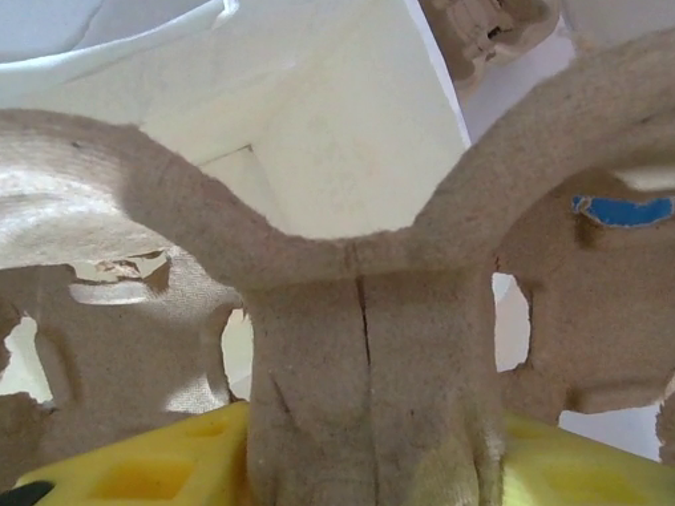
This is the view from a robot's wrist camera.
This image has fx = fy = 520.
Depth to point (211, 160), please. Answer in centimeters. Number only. 39.9
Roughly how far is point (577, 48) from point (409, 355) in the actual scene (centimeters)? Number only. 61.3
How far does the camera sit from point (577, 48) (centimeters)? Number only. 56.8
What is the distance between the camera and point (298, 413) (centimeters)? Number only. 7.0
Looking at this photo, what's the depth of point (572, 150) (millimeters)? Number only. 63
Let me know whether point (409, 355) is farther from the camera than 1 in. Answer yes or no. yes
